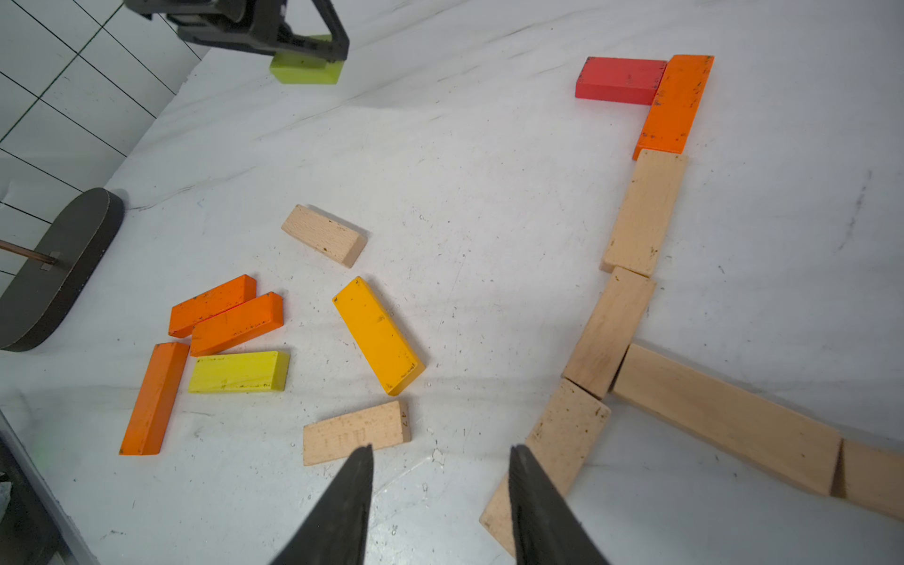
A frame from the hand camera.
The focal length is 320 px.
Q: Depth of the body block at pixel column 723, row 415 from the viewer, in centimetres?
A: The z-distance from the camera to the body block at pixel column 723, row 415 is 16.0 centimetres.
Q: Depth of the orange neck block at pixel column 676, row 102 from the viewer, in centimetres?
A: The z-distance from the camera to the orange neck block at pixel column 676, row 102 is 23.5 centimetres.
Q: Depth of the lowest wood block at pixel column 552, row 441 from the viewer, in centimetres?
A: The z-distance from the camera to the lowest wood block at pixel column 552, row 441 is 17.7 centimetres.
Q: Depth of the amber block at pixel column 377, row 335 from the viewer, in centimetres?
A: The z-distance from the camera to the amber block at pixel column 377, row 335 is 23.4 centimetres.
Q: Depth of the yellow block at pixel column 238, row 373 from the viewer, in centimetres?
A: The z-distance from the camera to the yellow block at pixel column 238, row 373 is 25.9 centimetres.
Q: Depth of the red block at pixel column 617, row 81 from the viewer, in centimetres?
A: The z-distance from the camera to the red block at pixel column 617, row 81 is 25.8 centimetres.
